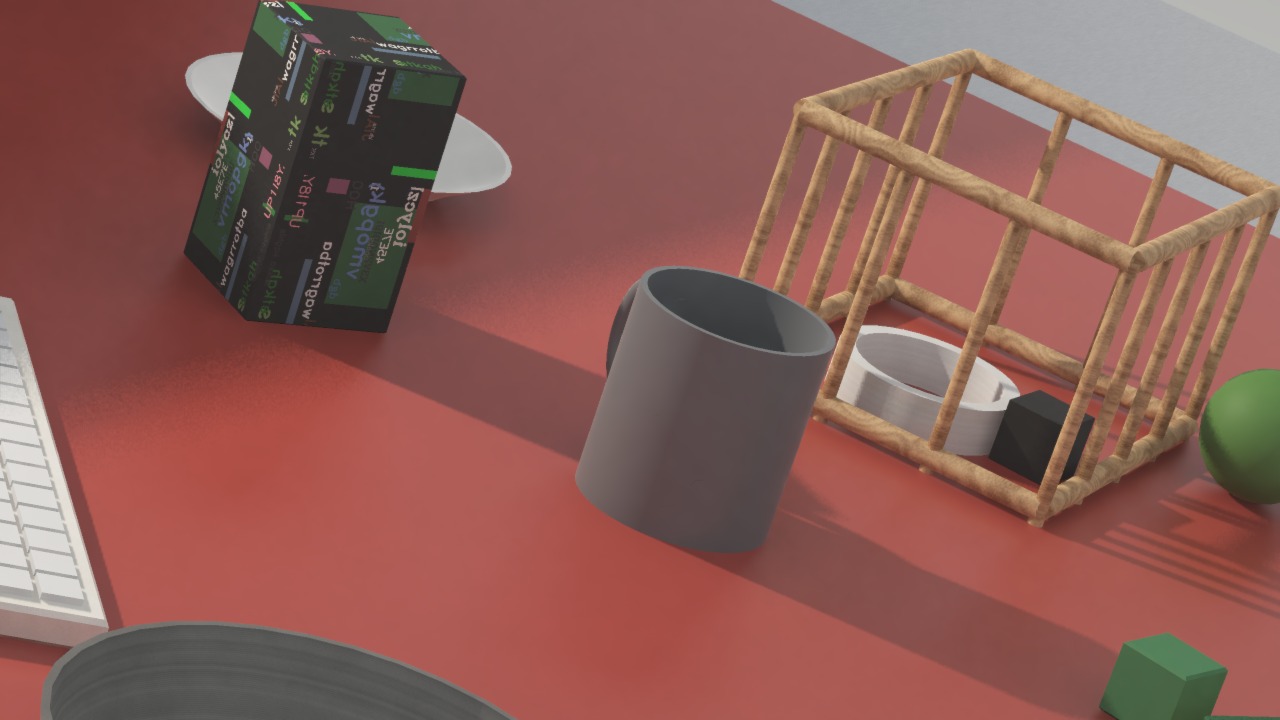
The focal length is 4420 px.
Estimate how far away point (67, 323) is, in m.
1.91
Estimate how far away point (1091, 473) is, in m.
2.10
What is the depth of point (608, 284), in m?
2.18
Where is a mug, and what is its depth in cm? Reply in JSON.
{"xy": [702, 407], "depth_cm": 187.4}
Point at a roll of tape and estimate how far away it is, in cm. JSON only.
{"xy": [928, 371], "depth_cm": 218.2}
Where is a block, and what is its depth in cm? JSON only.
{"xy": [1162, 681], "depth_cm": 185.1}
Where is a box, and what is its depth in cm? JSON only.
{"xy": [323, 166], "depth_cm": 196.3}
